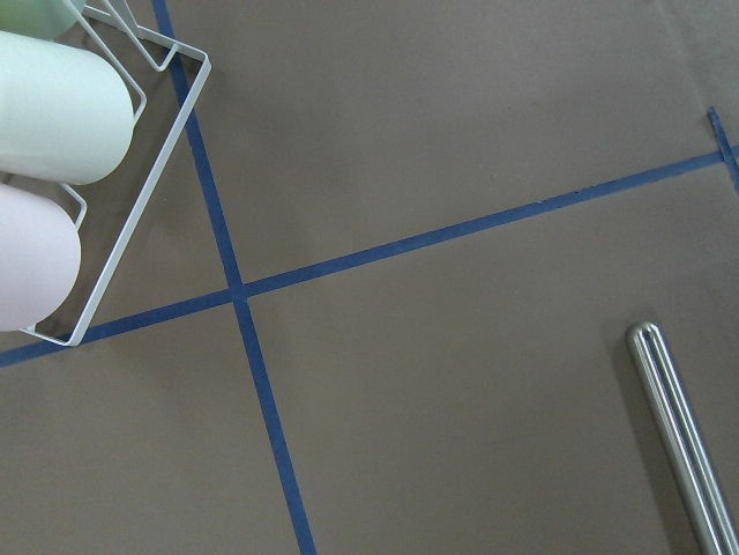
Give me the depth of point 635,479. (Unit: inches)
Its depth is about 15.0 in.
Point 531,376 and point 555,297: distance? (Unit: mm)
Somewhere around 61 mm.
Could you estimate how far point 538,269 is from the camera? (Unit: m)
About 0.400 m from the camera.
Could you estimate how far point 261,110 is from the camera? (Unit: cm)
About 40.0 cm from the camera.
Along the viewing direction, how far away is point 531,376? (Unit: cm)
I'd say 38.6 cm.
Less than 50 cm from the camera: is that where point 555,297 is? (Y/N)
Y
